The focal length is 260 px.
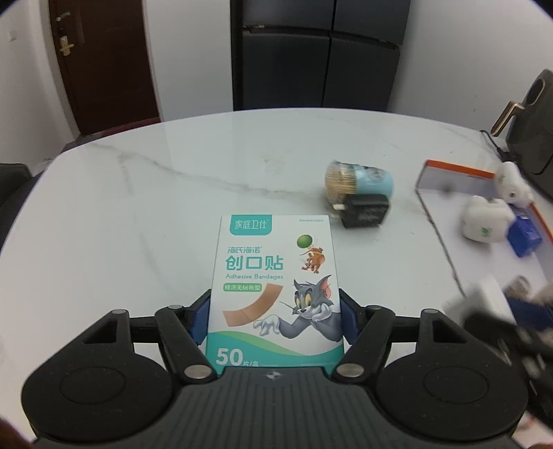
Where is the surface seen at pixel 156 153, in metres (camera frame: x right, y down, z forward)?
(-0.181, -0.126, 0.347)

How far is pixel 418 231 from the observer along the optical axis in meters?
0.27

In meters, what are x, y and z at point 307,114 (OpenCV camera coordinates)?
(0.057, -0.225, 0.437)

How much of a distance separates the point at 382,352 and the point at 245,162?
1.004 ft

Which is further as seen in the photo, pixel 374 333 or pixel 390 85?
pixel 390 85

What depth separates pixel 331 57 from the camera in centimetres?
99.2

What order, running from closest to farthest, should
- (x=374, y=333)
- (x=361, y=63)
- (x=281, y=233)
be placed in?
(x=374, y=333), (x=281, y=233), (x=361, y=63)

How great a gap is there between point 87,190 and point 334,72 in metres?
1.20

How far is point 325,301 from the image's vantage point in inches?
4.99

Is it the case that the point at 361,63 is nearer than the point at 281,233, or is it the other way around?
the point at 281,233

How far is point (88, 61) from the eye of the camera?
123.8 cm

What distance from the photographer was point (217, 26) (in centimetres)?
77.6

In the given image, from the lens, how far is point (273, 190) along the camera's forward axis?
301 mm

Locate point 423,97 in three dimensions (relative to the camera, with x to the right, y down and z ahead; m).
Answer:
(0.749, -0.708, 1.019)

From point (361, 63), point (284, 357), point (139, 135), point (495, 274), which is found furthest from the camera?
point (361, 63)

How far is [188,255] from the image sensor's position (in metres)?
0.24

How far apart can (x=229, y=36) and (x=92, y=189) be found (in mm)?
932

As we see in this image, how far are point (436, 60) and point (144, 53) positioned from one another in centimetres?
187.7

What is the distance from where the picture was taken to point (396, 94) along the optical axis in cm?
120.1

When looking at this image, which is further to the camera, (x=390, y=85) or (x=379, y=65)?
(x=390, y=85)

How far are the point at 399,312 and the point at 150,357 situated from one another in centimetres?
21.9

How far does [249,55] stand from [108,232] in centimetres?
105.2

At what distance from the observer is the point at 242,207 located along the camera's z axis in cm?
28.2
